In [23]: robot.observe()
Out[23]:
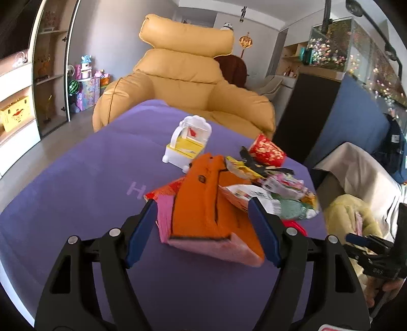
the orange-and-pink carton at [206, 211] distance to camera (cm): 13.6
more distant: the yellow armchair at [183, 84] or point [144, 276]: yellow armchair at [183, 84]
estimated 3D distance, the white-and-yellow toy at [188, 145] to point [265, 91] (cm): 282.5
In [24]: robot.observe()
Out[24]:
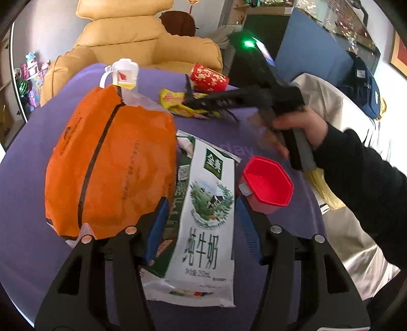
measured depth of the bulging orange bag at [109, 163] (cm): 11.5
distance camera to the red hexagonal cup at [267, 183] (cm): 19.3
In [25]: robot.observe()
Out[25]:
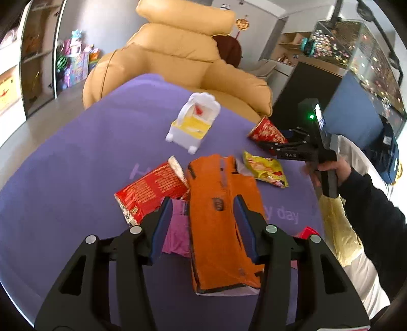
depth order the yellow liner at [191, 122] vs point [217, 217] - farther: yellow liner at [191, 122]
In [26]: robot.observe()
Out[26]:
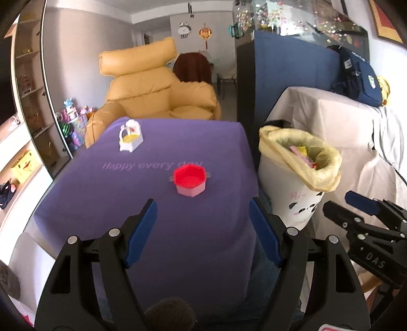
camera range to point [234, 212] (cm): 27.6
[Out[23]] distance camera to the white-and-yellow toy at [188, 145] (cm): 28.6
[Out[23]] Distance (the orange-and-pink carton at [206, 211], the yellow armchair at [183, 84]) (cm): 86.2
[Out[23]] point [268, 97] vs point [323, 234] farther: point [268, 97]
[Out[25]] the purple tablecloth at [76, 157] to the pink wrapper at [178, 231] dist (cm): 16.4
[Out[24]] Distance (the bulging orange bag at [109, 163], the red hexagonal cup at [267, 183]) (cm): 18.4
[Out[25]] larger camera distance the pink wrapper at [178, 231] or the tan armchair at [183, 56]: tan armchair
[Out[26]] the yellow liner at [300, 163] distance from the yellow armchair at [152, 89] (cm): 108.7
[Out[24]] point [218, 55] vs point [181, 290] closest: point [181, 290]
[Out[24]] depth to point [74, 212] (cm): 8.4
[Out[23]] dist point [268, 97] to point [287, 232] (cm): 289.8
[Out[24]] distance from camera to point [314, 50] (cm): 41.8
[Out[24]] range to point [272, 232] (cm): 6.9
